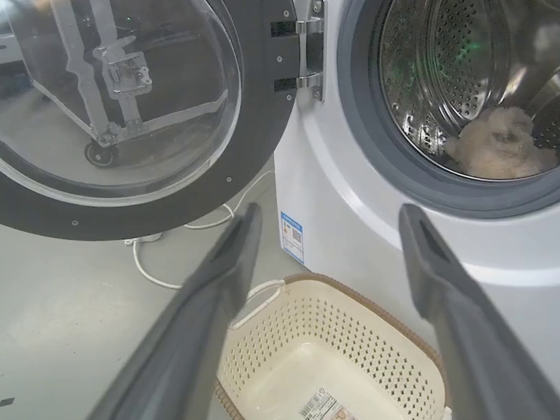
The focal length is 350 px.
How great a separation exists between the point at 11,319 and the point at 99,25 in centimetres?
68.3

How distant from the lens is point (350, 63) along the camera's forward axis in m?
0.454

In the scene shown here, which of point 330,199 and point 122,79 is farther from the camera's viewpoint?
point 330,199

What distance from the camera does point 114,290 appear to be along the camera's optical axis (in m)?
0.799

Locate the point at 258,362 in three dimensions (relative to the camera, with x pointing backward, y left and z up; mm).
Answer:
(-602, 35, -258)

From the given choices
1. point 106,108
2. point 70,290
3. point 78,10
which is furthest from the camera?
point 70,290

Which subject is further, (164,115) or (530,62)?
(530,62)

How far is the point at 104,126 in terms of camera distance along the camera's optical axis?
1.254 ft

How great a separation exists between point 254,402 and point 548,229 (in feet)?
1.628

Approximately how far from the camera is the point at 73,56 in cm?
34.6

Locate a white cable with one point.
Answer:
(162, 284)

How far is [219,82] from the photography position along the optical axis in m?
0.380

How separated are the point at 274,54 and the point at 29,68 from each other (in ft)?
0.881

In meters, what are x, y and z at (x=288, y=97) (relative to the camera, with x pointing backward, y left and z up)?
(-0.504, -0.013, 0.165)

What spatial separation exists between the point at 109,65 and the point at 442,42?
0.651 m

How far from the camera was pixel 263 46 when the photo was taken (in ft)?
1.468

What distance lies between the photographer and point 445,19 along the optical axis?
2.181 ft

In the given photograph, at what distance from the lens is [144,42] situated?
350mm
